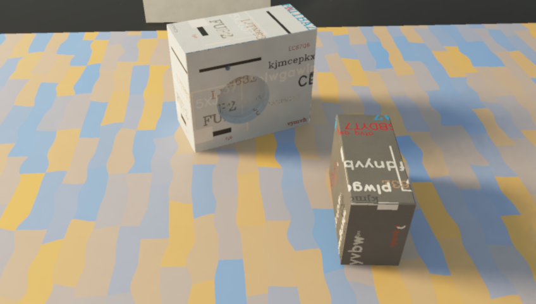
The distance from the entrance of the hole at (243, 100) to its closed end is 11mm.
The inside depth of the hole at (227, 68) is 5mm.
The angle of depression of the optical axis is 40°.
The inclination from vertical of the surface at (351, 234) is 0°.
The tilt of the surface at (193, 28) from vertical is 90°.
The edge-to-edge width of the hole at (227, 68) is 4mm.
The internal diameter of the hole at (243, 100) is 45mm.
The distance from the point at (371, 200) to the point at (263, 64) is 149mm.
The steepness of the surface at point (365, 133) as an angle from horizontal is 0°.
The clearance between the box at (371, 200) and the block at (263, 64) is 64mm.
